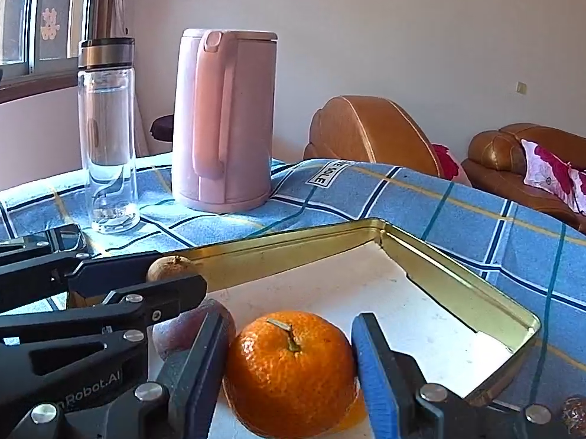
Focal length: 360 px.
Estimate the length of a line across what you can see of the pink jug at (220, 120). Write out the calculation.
Real span ≈ 12.4 cm
Edge pixels: (174, 119), (272, 123)
Apparent span = √((272 − 174)² + (123 − 119)²) = 98 px
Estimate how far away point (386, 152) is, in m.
1.227
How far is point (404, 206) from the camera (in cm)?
41.0
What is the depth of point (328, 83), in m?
2.325
